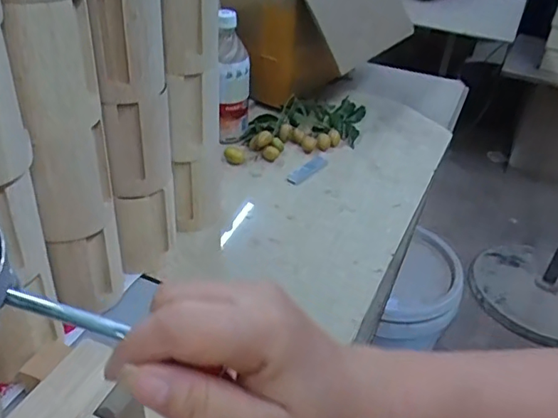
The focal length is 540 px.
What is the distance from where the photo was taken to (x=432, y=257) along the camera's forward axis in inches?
44.25

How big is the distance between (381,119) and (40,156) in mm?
623

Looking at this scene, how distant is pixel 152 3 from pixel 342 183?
0.380 m

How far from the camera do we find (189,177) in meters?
0.595

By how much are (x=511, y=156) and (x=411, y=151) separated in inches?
81.28

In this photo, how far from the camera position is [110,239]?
505mm

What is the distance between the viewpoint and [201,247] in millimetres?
630

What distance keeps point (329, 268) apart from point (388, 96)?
0.473 meters

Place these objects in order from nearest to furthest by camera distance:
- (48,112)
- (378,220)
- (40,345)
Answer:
(48,112) → (40,345) → (378,220)

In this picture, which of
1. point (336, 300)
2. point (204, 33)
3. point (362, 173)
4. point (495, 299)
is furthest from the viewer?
point (495, 299)

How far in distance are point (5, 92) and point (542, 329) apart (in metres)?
1.529

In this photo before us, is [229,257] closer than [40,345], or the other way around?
[40,345]

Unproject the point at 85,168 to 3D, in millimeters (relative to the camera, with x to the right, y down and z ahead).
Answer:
(-160, -34, 443)

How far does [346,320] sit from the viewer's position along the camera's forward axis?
54.4 cm

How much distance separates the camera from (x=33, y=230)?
422 millimetres

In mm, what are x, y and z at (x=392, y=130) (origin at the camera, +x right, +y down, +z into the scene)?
(184, -128, 871)

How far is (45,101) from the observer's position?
0.392 metres

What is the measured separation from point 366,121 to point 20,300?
0.726m

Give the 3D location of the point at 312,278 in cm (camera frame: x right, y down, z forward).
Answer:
(3.7, 7.7, 59.3)

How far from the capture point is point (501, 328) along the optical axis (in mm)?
1478

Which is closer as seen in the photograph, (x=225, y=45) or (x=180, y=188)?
(x=180, y=188)

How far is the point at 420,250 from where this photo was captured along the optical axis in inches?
44.74

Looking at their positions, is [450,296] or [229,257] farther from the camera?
[450,296]
